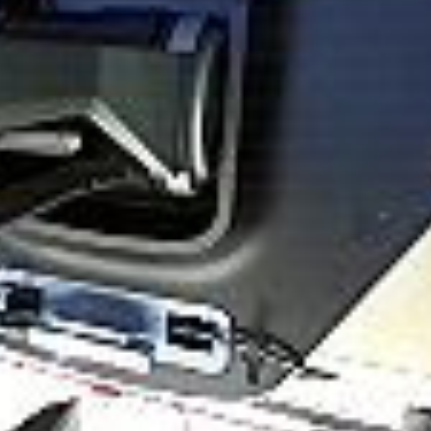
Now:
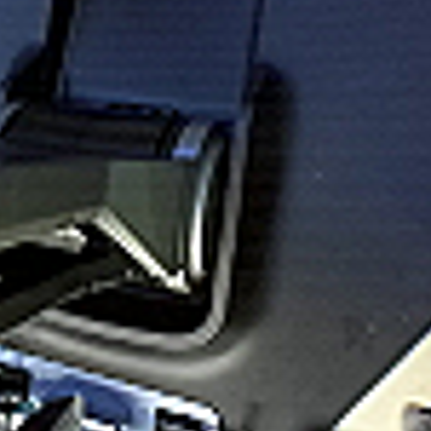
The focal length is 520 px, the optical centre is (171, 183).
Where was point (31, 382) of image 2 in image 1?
[42, 299]
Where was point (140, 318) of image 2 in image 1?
[145, 228]
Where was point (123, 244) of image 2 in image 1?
[121, 140]
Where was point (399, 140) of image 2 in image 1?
[405, 18]
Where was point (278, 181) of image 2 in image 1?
[279, 72]
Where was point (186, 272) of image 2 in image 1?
[190, 175]
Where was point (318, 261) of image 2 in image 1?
[324, 153]
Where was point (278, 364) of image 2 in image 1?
[288, 261]
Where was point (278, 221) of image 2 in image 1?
[281, 115]
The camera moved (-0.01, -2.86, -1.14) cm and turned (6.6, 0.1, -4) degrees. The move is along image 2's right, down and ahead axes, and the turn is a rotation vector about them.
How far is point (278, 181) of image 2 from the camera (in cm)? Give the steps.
Same point in image 1: (279, 72)
Lens distortion: small
Corrected for the turn = (279, 72) rotated by (-6.6, -0.1, 4) degrees = (282, 141)
Disparity in y = 141 - 181 = -40 px
Pixels from centre = 141 - 183 = -42 px
Depth = (focal length × move down - pixels from centre × move ahead) / disparity = (520 × (-2.86) - (-42) × (-1.14)) / (-40) = (-1487.2 - 47.88) / (-40) = -1535.08 / (-40) = 38.4 cm
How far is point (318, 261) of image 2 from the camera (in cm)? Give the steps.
Same point in image 1: (324, 153)
Lens distortion: small
Corrected for the turn = (324, 153) rotated by (-6.6, -0.1, 4) degrees = (323, 224)
Disparity in y = 224 - 261 = -37 px
Pixels from centre = 224 - 183 = 41 px
Depth = (focal length × move down - pixels from centre × move ahead) / disparity = (520 × (-2.86) - 41 × (-1.14)) / (-37) = (-1487.2 - (-46.74)) / (-37) = -1440.46 / (-37) = 38.9 cm
